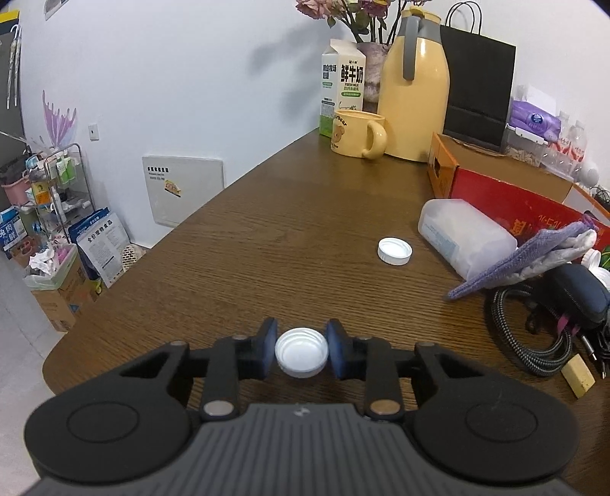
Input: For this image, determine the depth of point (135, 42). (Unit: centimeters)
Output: 72.3
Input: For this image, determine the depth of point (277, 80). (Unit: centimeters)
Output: 72.1
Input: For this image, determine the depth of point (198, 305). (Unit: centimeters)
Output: 19.4
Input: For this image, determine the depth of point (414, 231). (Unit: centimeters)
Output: 28.7
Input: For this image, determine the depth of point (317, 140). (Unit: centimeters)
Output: 57.5
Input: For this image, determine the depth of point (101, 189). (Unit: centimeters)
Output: 120.0
